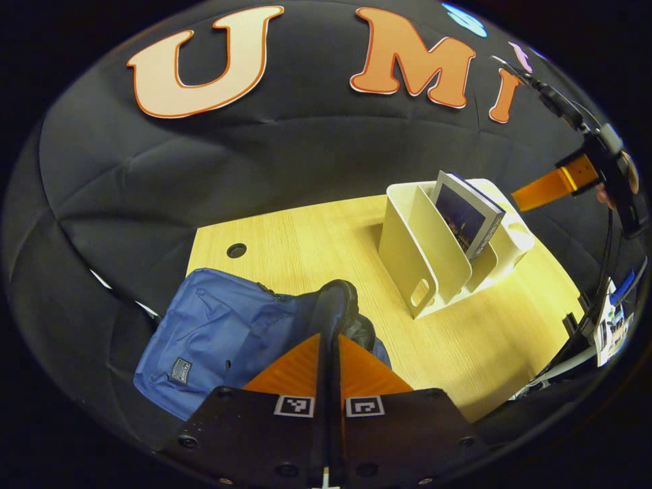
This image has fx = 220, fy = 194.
Between point <426, 193> and point <203, 244>, the one more in the foreground is point <426, 193>.
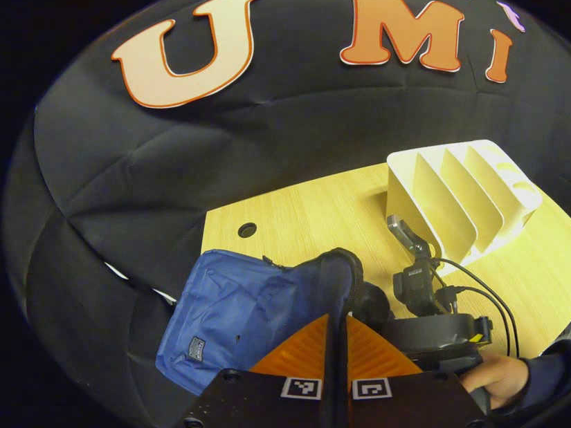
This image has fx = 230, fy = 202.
Between point <223, 205> and point <464, 258>, the one more in the foreground is point <464, 258>.
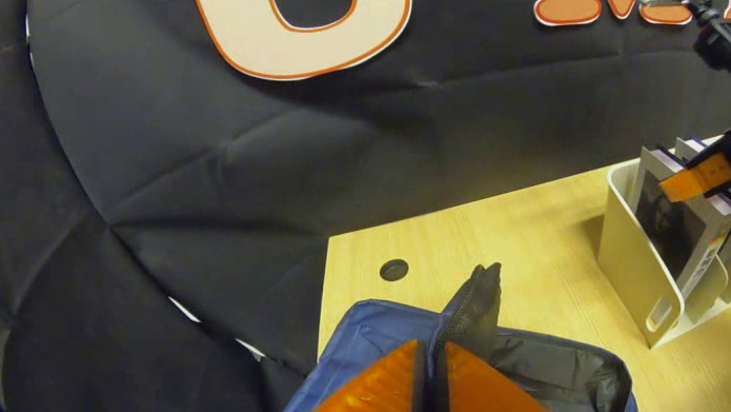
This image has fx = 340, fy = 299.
Between point <348, 295> and point <165, 51>, the one more in the foreground is point <165, 51>.
